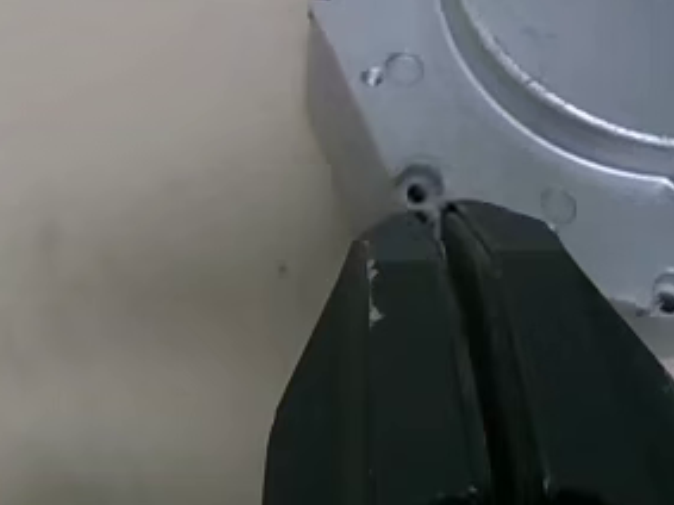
| range to the point at (648, 217) | 11.9 centimetres |
| the point at (153, 477) depth value | 12.9 centimetres |
| the motor housing located at (365, 153) depth estimate | 12.5 centimetres |
| the motor housing located at (365, 153) → the point at (427, 25) length | 2.0 centimetres |
| d(the point at (153, 477), the point at (484, 403)) | 7.1 centimetres |
| the point at (501, 36) depth (from camera) | 12.0 centimetres |
| the point at (484, 403) or the point at (427, 25) in front | The point at (484, 403) |
